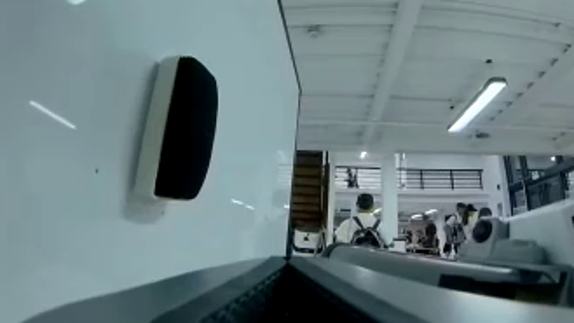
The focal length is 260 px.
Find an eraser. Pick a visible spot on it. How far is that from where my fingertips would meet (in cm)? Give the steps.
Where the fingertips would meet: at (305, 255), depth ≈ 11.0 cm
Eraser: at (184, 126), depth ≈ 19.4 cm
Ahead = object depth - fingertip depth = 19.4 - 11.0 = 8.4 cm
Right of the fingertips ≈ -8.7 cm
Down from the fingertips ≈ -5.9 cm
Distance = √(ahead² + right² + down²) = √(8.4² + (-8.7)² + (-5.9)²) = 13.5 cm
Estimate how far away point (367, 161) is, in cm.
471.0
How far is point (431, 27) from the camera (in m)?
2.086
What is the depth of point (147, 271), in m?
0.184
